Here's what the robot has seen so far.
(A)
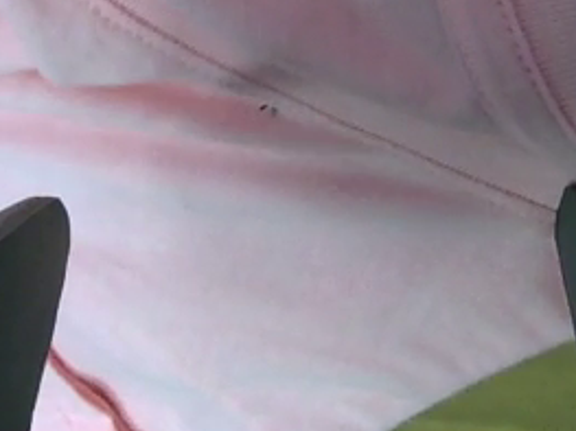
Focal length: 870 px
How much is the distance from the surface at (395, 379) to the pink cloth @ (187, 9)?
That's roughly 3.7 inches.
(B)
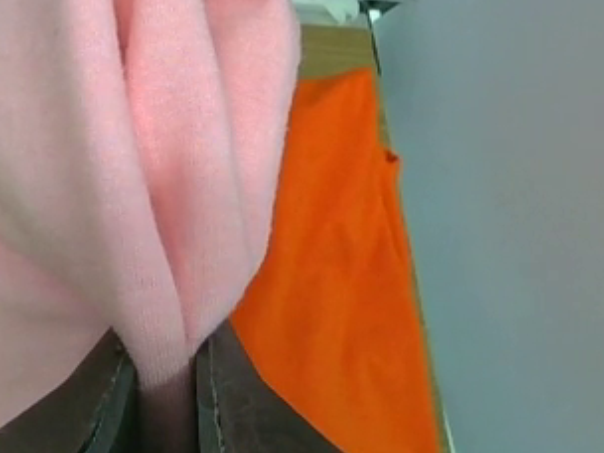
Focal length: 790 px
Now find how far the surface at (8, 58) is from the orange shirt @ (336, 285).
I'd say 10.2 inches.
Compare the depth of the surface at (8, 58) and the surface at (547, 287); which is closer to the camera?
The surface at (8, 58) is closer.
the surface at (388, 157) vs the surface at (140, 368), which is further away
The surface at (388, 157) is further away.
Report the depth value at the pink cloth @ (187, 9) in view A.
Somewhere near 6.0 inches.
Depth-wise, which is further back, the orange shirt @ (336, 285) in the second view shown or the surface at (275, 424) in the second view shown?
The orange shirt @ (336, 285) in the second view shown lies farther out.
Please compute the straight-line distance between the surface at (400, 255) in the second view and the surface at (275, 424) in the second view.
Around 12.1 inches, point to point.
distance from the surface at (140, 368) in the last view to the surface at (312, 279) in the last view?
About 9.7 inches apart.
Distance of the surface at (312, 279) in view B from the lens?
Around 14.3 inches.
